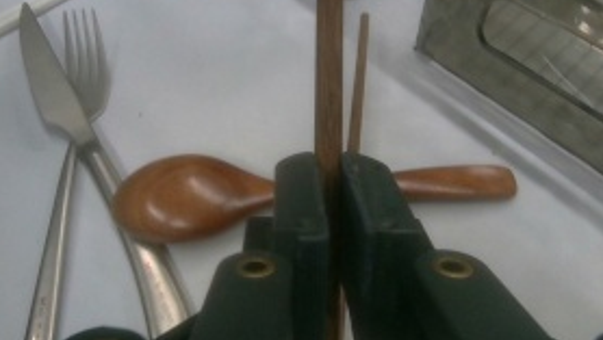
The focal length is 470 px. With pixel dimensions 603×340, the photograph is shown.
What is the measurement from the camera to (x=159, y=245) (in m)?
0.211

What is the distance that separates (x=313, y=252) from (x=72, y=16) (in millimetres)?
284

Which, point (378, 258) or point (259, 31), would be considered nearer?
point (378, 258)

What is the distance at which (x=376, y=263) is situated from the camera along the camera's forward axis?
0.230 ft

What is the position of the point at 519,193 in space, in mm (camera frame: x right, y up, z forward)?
(99, -11, 218)

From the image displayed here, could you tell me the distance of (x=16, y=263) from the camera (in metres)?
0.215

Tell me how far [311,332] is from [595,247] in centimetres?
18.2

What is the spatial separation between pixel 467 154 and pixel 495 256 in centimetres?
5.0

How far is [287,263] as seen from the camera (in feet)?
0.215

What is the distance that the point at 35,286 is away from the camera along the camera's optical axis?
20.8cm

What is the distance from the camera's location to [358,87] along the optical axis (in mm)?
249

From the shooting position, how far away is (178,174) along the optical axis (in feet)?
0.684

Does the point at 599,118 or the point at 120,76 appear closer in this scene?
the point at 599,118

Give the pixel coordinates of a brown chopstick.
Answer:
(328, 29)

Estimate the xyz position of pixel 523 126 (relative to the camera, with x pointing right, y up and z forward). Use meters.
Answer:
(0.109, 0.021, 0.234)

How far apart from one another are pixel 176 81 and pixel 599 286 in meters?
0.223

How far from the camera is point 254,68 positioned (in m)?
0.260

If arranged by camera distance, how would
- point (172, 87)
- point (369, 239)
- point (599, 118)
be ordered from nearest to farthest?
point (369, 239) → point (599, 118) → point (172, 87)
